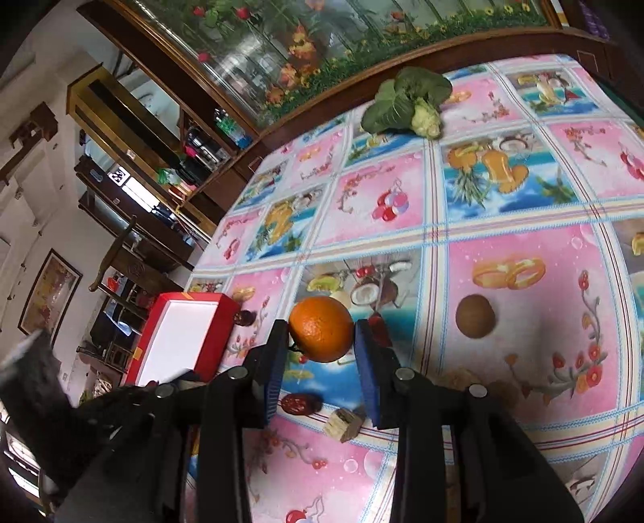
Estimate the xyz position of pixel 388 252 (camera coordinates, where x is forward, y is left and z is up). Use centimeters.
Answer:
(20.2, -5.8, 1.1)

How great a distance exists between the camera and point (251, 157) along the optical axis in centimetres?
136.9

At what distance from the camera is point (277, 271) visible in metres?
0.286

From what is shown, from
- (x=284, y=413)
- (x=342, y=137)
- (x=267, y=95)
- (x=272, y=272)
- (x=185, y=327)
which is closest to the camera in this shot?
(x=284, y=413)

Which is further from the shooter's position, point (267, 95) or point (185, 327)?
point (267, 95)

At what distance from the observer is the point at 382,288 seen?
0.609 feet

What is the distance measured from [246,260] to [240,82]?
4.302ft

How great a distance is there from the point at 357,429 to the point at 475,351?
8.5 centimetres

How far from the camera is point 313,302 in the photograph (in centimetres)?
12.0

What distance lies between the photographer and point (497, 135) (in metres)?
0.192

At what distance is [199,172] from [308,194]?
61.33 inches

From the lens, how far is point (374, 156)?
313 millimetres

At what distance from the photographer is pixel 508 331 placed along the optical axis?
0.109 m

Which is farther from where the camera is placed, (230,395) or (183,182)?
(183,182)

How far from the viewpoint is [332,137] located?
16.59 inches

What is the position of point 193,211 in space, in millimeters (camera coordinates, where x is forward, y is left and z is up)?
(1981, 1123, 484)

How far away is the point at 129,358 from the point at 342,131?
4.271m

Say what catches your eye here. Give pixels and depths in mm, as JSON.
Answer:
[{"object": "brown round fruit", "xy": [475, 320], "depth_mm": 110}, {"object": "red box", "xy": [217, 338], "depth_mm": 259}, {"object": "tan chunk", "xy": [342, 426], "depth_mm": 119}, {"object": "leafy green vegetable", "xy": [410, 102], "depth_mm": 240}]
